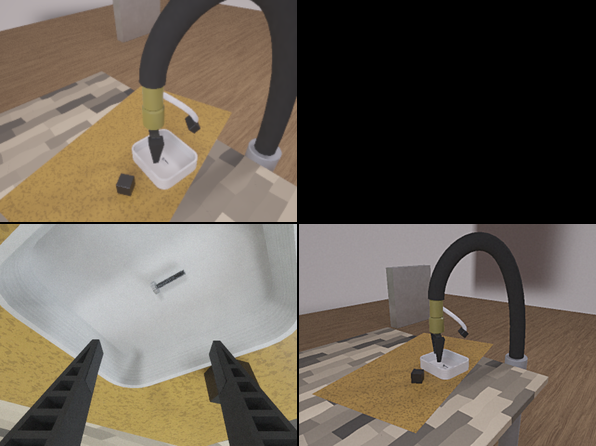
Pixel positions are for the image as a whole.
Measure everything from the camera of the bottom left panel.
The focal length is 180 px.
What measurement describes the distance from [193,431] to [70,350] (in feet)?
1.060

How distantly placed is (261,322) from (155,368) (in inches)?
3.88

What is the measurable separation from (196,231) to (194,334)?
0.089m

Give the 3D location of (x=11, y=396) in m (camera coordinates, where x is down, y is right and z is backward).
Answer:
(0.091, -0.199, -0.276)

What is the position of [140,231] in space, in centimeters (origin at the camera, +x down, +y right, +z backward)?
(-6.5, -0.4, -11.3)

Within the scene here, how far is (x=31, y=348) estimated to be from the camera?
0.654ft

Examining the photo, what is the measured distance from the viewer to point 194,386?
24.0 cm

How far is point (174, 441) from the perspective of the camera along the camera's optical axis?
399 mm

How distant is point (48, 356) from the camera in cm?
20.8

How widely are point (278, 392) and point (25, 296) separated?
31.0cm

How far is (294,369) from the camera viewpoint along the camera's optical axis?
0.206 metres

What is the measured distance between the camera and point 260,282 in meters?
0.131

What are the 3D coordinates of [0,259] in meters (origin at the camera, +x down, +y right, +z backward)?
(-0.037, -0.072, -0.093)

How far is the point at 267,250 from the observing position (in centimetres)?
11.5

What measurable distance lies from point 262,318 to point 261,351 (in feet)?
0.217

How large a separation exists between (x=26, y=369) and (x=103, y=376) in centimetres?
12.5

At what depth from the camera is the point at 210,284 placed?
13.4 cm

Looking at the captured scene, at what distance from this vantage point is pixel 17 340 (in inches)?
7.54
